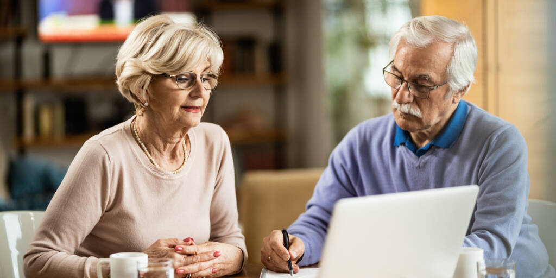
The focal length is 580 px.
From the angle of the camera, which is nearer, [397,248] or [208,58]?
[397,248]

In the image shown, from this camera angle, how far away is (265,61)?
484 cm

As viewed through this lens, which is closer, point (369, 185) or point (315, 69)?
point (369, 185)

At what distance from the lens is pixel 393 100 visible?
5.08 feet

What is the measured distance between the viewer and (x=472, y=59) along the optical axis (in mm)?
1534

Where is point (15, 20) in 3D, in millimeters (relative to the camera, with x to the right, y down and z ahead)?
(-2185, -987, 4812)

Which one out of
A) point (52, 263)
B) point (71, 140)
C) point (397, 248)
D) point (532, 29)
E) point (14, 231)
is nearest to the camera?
point (397, 248)

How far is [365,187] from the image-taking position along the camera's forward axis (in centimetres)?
169

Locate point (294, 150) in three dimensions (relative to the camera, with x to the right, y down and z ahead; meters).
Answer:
(0.15, 0.10, 5.07)

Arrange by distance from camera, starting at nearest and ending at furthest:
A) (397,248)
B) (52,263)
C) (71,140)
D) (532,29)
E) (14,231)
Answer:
(397,248) → (52,263) → (14,231) → (532,29) → (71,140)

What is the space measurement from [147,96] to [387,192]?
28.3 inches

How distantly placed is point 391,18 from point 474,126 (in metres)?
3.09

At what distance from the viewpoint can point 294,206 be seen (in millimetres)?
2484

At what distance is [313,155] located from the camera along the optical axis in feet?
15.5

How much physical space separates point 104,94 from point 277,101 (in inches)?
58.0

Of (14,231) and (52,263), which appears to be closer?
(52,263)

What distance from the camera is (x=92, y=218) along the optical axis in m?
1.36

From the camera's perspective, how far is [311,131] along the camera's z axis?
471cm

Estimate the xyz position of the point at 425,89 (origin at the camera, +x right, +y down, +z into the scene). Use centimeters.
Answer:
(38, -13, 149)

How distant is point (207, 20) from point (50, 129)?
1.56 metres

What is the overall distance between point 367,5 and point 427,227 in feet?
12.2

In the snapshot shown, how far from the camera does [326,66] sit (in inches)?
179

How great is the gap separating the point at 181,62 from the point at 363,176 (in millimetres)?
634
